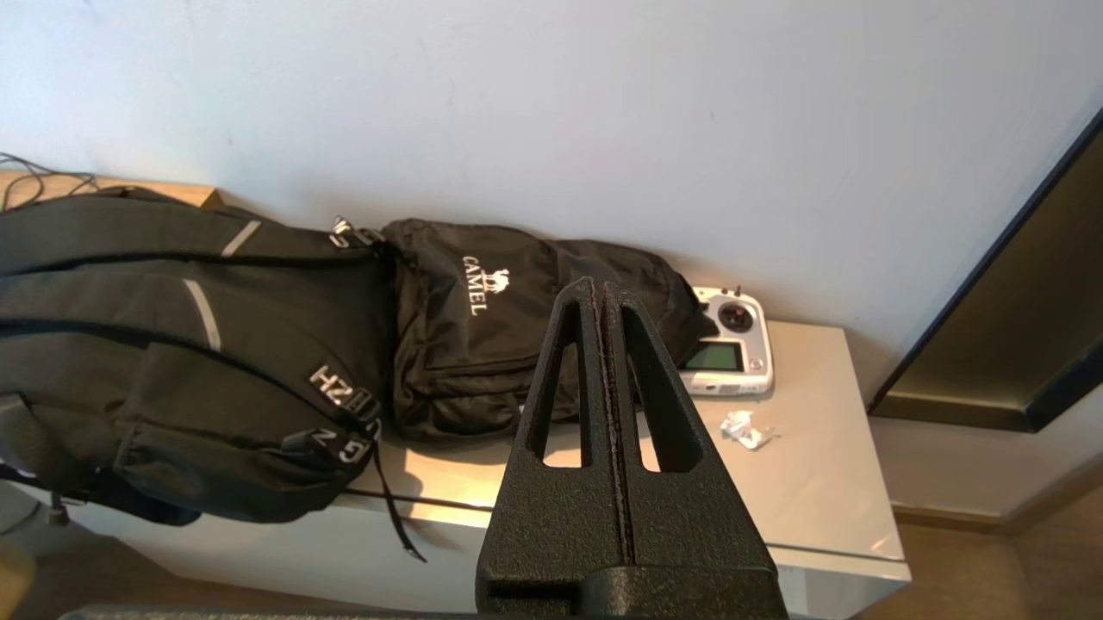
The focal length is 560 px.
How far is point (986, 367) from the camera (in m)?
0.873
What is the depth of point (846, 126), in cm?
58.8
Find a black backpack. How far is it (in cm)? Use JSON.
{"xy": [196, 319], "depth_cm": 48.4}
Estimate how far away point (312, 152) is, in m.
0.694
